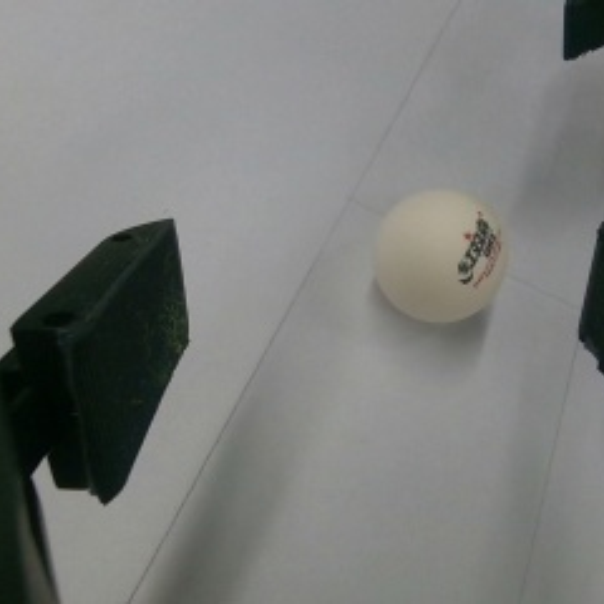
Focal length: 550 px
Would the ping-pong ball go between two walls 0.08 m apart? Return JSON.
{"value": true}
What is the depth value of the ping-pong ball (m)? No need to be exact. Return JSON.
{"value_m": 0.15}
